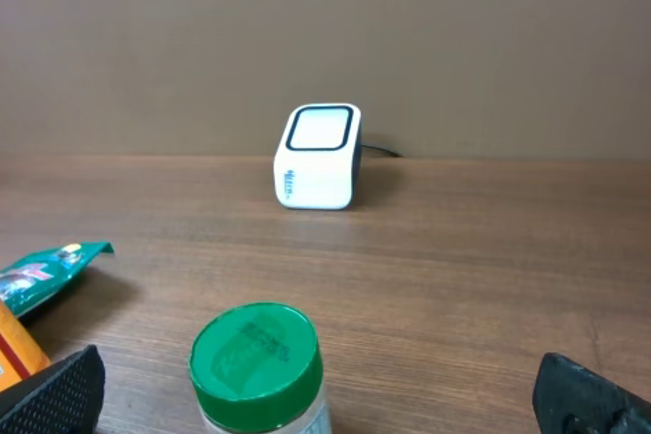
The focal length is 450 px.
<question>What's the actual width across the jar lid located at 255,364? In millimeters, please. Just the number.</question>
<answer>60</answer>
